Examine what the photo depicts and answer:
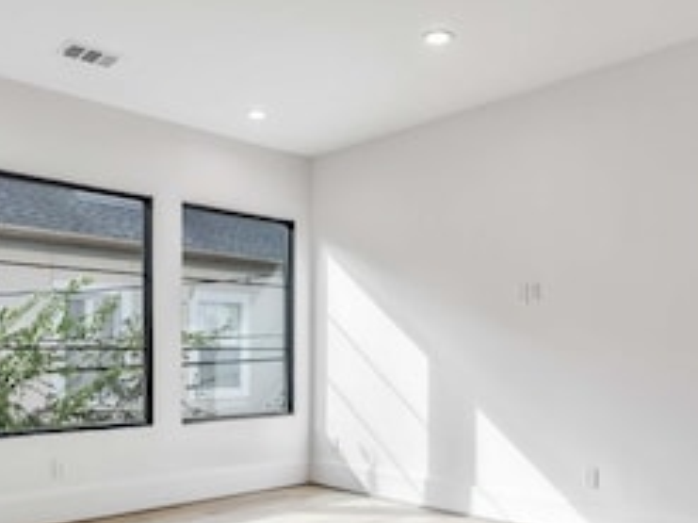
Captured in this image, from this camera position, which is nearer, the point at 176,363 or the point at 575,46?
the point at 575,46

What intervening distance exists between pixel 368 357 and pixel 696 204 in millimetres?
2668

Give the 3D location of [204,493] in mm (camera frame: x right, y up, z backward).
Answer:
(-1082, -1764, -5384)

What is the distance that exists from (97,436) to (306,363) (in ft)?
6.45

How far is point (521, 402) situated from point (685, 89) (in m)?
2.03

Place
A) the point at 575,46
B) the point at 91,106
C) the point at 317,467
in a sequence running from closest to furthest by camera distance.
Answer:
the point at 575,46, the point at 91,106, the point at 317,467

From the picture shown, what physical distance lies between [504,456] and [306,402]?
2.04 meters

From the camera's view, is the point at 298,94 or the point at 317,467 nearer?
the point at 298,94

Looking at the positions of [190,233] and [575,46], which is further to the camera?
[190,233]

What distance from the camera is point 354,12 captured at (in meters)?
3.91

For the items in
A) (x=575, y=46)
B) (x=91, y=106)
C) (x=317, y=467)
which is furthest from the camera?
(x=317, y=467)

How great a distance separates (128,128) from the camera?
5.35m

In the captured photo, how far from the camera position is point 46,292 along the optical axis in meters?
5.29

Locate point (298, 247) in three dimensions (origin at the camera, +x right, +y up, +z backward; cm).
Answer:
(-43, 7, -641)

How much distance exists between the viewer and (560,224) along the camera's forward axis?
4.69m

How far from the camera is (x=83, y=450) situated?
4.80 m

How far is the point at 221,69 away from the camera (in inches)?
182

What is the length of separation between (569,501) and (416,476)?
4.22 ft

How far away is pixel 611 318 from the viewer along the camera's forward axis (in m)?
4.34

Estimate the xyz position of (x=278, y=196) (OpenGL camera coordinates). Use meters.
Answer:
(-0.58, 0.48, -6.26)

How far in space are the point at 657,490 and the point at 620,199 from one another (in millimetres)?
1675

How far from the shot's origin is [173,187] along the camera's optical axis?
5552 mm

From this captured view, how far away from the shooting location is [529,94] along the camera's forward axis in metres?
4.95
